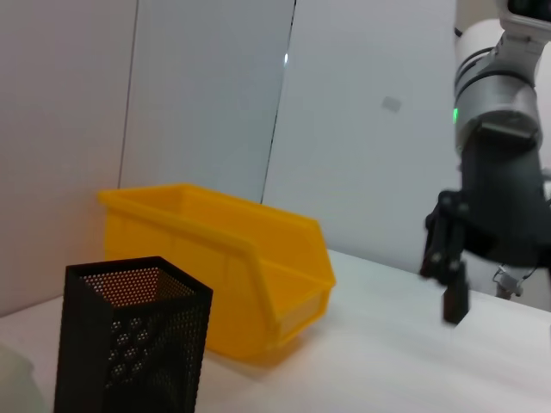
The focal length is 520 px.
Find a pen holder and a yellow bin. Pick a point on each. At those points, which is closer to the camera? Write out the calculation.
Pen holder: pixel (130, 345), depth ≈ 31.7 cm
Yellow bin: pixel (225, 268), depth ≈ 46.2 cm
Compare the depths: 31.7 < 46.2
Closer: pen holder
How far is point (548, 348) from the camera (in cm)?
64.6
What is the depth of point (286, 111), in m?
0.931
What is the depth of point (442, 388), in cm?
50.4
